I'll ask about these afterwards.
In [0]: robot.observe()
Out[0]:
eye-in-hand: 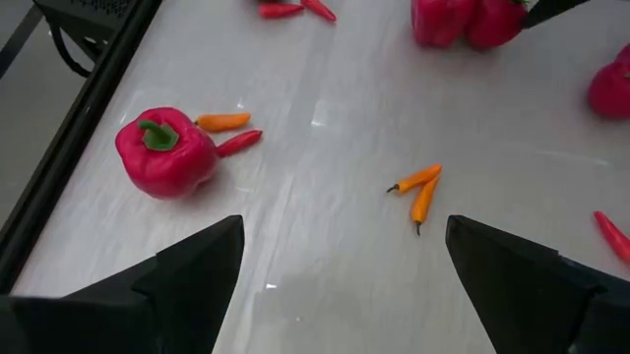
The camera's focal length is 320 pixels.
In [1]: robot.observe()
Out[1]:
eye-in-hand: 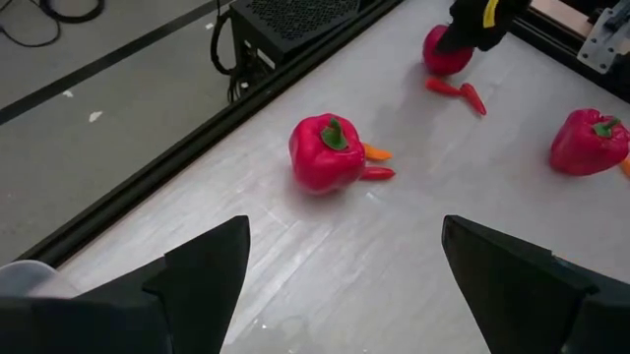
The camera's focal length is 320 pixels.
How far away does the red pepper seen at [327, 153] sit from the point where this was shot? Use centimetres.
29.1 cm
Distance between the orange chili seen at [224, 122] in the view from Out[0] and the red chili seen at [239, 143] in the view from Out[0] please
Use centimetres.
3.0 cm
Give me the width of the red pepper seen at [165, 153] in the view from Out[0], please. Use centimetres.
6.5 cm
